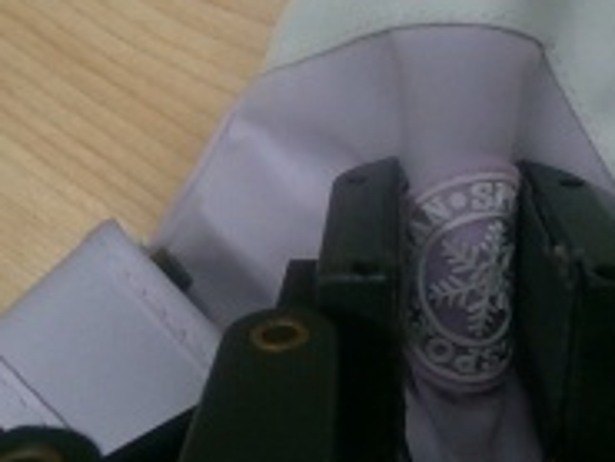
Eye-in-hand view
Q1. Which lies at a shorter distance from the camera: point <144, 154> or point <526, 267>?
A1. point <526, 267>

Q2. Tell me: the round snowflake logo or point <244, 410>, which is nearer the camera?
A2. point <244, 410>

Q3. distance from camera to point <610, 197> in inches? No need to be exact. Digits only.
A3. 6

